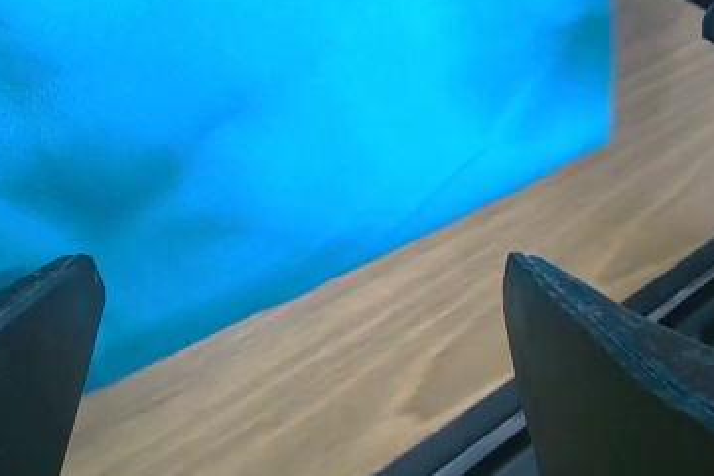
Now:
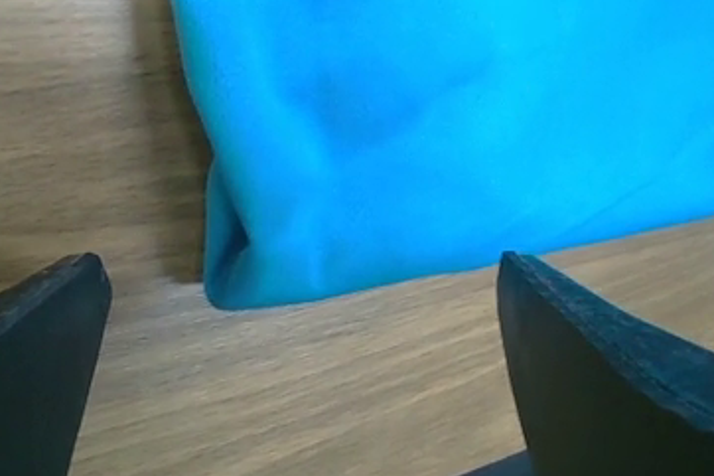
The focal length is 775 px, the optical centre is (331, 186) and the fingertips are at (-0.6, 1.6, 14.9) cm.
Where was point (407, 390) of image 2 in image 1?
[262, 429]
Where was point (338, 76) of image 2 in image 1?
[65, 155]
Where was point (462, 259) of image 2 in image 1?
[280, 292]
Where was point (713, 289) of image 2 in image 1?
[581, 234]
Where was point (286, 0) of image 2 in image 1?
out of view
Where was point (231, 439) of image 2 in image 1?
out of view
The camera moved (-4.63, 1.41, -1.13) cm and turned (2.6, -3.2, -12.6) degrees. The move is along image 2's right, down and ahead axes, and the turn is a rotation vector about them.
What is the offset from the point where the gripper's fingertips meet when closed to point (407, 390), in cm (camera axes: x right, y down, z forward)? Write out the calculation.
Match in image 1: (262, 429)
Lens distortion: small
With the camera's turn undone = (262, 429) rotated by (-2.6, 3.2, 12.6) degrees = (249, 450)
Parallax in x = 249 - 407 = -158 px
Pixels from centre = 249 - 331 = -82 px
Depth = (focal length × move right - pixels from centre × move ahead) / parallax = (775 × (-4.63) - (-82) × (-1.13)) / (-158) = (-3588.25 - 92.66) / (-158) = -3680.91 / (-158) = 23.3 cm
Right of the camera = (x - centre x) × depth / focal length = (407 - 331) × 23.3 / 775 = 2.3 cm
Down from the camera = (y - centre y) × depth / focal length = (390 - 186) × 23.3 / 775 = 6.1 cm
From the fingertips = (right, down, depth) - fingertips = (2.3, 6.1, 23.3) - (-0.6, 1.6, 14.9) = (2.9, 4.5, 8.4) cm
Would closing now pinch that exact spot? no
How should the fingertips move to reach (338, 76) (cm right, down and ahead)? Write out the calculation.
Match in image 1: (65, 155)
Lens distortion: small
With the camera's turn undone = (65, 155) rotated by (-2.6, 3.2, 12.6) degrees = (122, 139)
Parallax in x = 122 - 338 = -216 px
Pixels from centre = 122 - 331 = -209 px
Depth = (focal length × move right - pixels from centre × move ahead) / parallax = (775 × (-4.63) - (-209) × (-1.13)) / (-216) = (-3588.25 - 236.17) / (-216) = -3824.42 / (-216) = 17.7 cm
Right of the camera = (x - centre x) × depth / focal length = (338 - 331) × 17.7 / 775 = 0.2 cm
Down from the camera = (y - centre y) × depth / focal length = (76 - 186) × 17.7 / 775 = -2.5 cm
From the fingertips = (right, down, depth) - fingertips = (0.2, -2.5, 17.7) - (-0.6, 1.6, 14.9) = (0.8, -4.1, 2.8) cm
Would closing now pinch that exact spot? no
